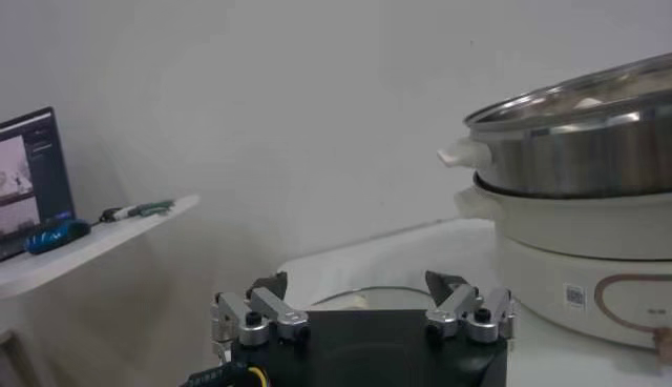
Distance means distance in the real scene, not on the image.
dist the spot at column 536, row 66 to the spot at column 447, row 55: 6.3 inches
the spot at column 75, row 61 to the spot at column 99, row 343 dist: 28.6 inches
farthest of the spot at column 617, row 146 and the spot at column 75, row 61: the spot at column 75, row 61
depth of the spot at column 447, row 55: 25.3 inches
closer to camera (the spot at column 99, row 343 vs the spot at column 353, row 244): the spot at column 353, row 244
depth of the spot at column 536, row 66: 24.7 inches
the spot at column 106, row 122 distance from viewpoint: 30.5 inches
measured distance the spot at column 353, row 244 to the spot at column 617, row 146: 22.1 inches
